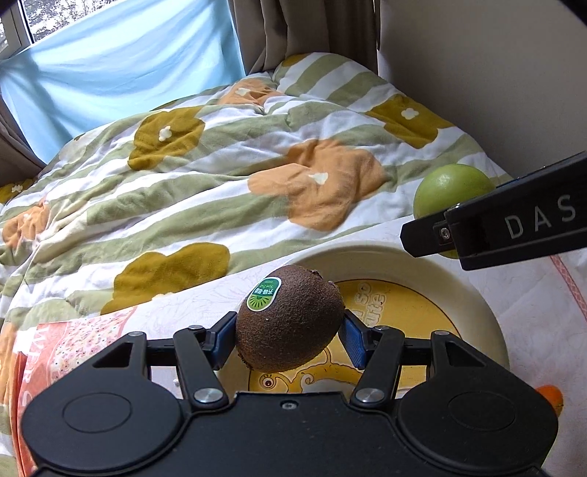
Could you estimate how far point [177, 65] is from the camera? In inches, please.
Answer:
It's about 36.8 in away.
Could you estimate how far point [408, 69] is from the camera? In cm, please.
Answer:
Depth: 84.8 cm.
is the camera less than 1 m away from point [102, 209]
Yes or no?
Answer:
Yes.
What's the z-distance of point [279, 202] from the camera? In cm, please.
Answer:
Depth: 50.1 cm.
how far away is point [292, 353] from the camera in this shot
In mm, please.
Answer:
Point [292, 353] sits about 120 mm away.
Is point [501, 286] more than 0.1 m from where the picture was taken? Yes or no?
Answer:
Yes.
